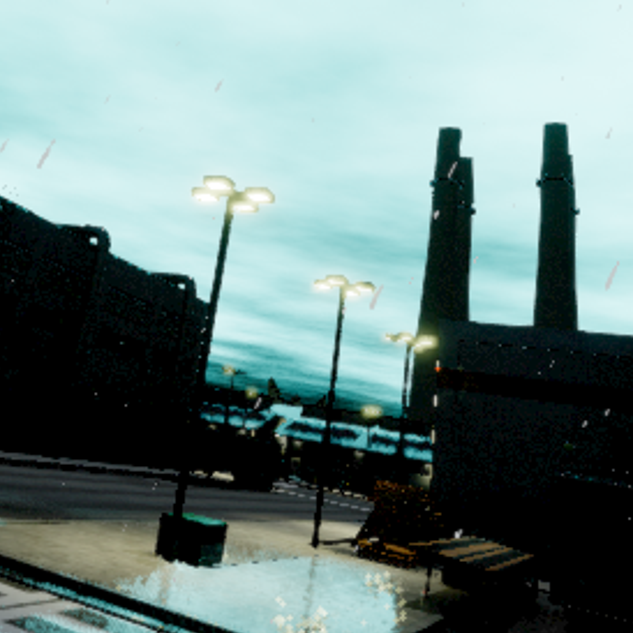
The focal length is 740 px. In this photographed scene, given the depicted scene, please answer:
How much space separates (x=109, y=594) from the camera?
14984mm

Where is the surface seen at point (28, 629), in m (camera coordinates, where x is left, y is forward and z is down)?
(4.64, 12.38, 4.79)

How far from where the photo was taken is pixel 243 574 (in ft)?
67.6

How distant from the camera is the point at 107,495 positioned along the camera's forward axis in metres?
36.0

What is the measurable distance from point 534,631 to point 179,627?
41.6 ft

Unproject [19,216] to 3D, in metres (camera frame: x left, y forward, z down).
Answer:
(19.59, 45.99, -6.62)

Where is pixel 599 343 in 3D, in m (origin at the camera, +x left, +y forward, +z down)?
(-12.92, 38.41, 0.67)

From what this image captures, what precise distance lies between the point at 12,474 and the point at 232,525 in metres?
12.2

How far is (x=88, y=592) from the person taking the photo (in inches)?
596

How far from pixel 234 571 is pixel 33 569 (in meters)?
6.27

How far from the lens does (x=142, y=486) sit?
45682 millimetres

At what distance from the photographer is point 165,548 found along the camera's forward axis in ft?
66.6

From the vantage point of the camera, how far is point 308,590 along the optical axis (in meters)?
20.3

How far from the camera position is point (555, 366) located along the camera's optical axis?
39071mm

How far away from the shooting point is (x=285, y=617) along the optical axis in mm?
16323
